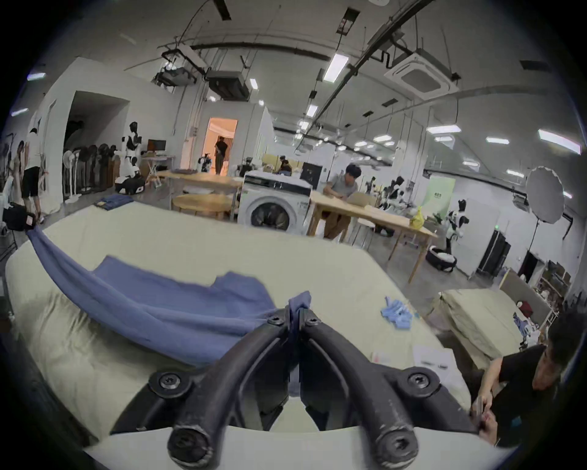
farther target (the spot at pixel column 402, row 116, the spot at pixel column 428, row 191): The spot at pixel column 402, row 116.
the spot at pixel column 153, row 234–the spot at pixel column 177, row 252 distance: 21 centimeters.
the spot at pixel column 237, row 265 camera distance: 64 centimeters.
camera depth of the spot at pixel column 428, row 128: 338 centimeters.
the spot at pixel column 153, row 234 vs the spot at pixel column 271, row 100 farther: The spot at pixel column 271, row 100.
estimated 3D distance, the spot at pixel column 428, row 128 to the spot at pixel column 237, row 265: 590 centimeters.
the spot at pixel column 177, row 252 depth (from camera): 60 centimeters.
